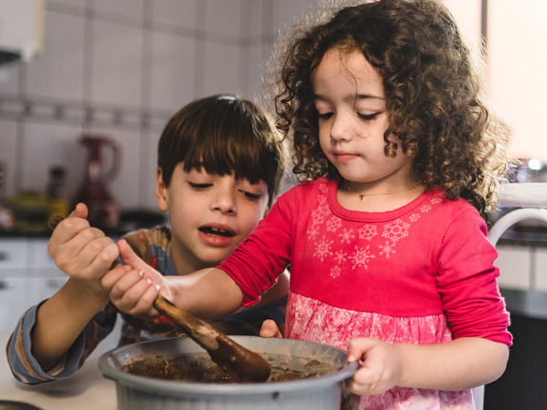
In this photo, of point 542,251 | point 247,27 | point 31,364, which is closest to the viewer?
point 31,364

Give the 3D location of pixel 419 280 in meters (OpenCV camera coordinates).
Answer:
(0.17, 0.09, 0.70)

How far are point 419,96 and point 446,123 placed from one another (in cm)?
6

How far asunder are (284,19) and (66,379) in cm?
323

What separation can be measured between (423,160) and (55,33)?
2.93 m

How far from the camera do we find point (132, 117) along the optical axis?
11.5ft

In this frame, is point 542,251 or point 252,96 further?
point 252,96

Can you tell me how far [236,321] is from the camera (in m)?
1.00

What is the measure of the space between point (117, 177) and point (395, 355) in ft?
10.2

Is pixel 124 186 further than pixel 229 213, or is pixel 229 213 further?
pixel 124 186

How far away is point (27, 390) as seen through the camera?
73 centimetres

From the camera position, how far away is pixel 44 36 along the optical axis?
3187 mm

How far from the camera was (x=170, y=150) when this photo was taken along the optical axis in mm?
1064

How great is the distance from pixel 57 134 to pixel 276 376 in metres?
2.96

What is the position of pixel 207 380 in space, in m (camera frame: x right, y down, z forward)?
(-0.06, 0.17, 0.58)

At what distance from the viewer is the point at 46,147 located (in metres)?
3.19

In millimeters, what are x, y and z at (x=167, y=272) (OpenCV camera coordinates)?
(-185, 118, 1058)

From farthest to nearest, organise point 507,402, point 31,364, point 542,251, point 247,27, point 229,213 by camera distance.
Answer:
point 247,27
point 542,251
point 507,402
point 229,213
point 31,364

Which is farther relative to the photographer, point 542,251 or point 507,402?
point 542,251

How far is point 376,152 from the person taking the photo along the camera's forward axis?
73 centimetres

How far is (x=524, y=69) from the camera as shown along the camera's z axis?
304 centimetres

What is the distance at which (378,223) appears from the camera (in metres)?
0.75

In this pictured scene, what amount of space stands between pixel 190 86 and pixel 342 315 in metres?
3.22
